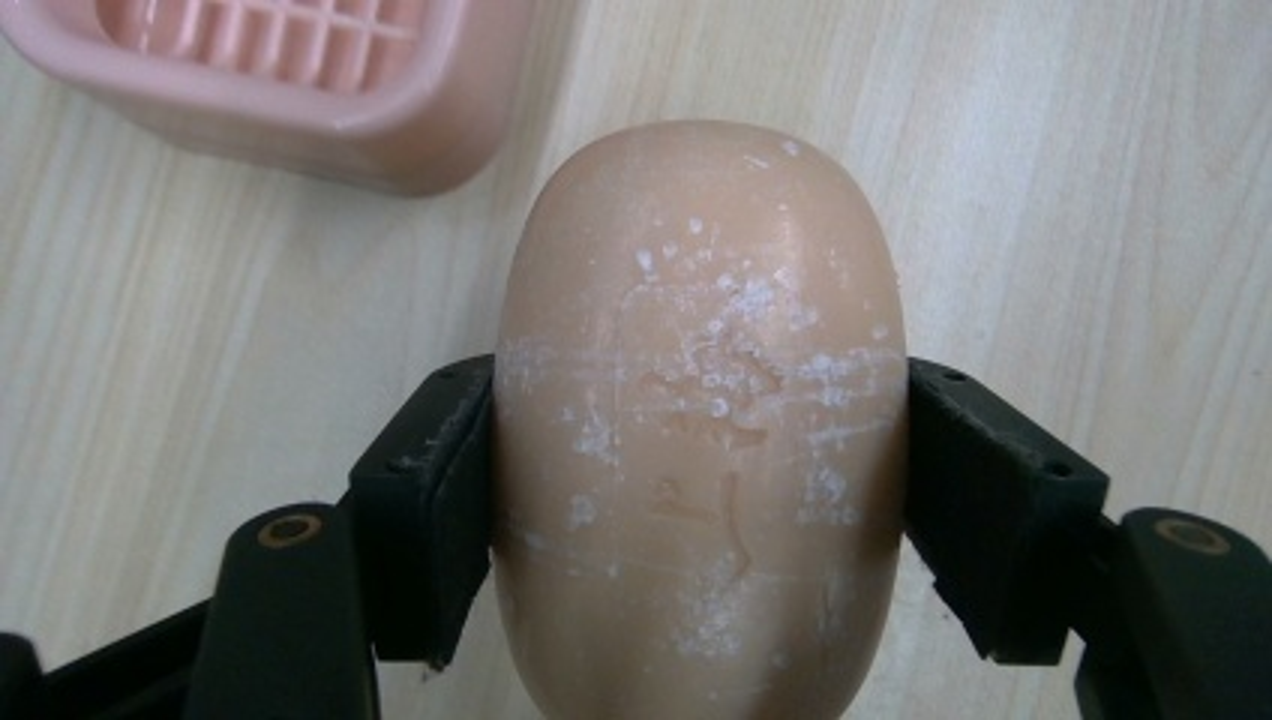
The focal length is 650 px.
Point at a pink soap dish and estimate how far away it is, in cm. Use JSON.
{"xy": [289, 52], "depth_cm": 12.2}
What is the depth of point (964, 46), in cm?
14.2
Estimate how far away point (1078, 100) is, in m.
0.14
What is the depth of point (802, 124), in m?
0.14
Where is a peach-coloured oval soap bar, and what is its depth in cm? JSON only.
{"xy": [700, 367], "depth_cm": 7.4}
